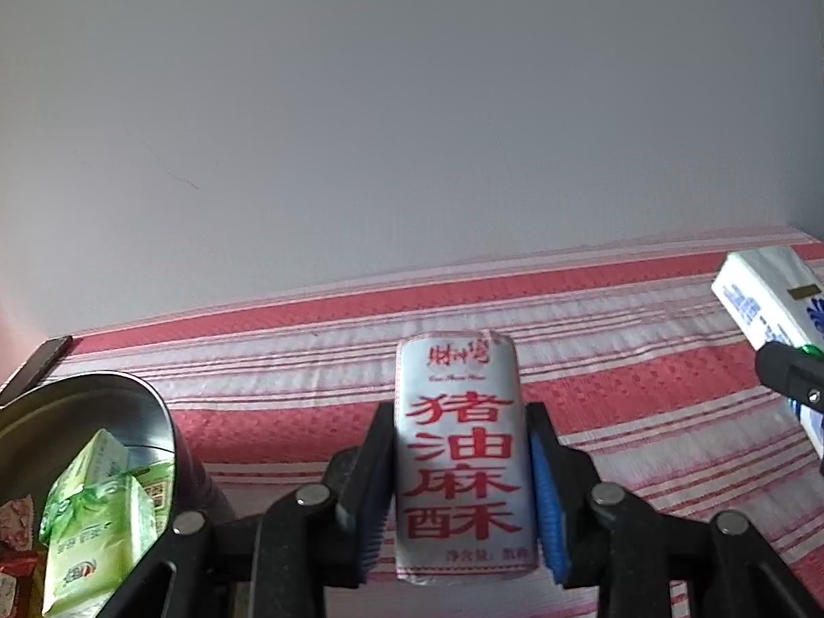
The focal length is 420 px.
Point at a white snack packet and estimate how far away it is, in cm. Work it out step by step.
Location: (463, 458)
Endpoints: (397, 461), (528, 450)
Apparent size = sqrt((528 - 397)^2 + (461 - 450)^2) = 131 px
Physical size ≈ 3.2 cm
Depth = focal length * physical size / apparent size = 420 * 3.2 / 131 = 10.3 cm
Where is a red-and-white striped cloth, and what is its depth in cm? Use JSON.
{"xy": [645, 430], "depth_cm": 21.3}
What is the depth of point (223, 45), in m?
0.309
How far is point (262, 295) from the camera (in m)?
0.432
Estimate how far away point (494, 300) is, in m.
0.370
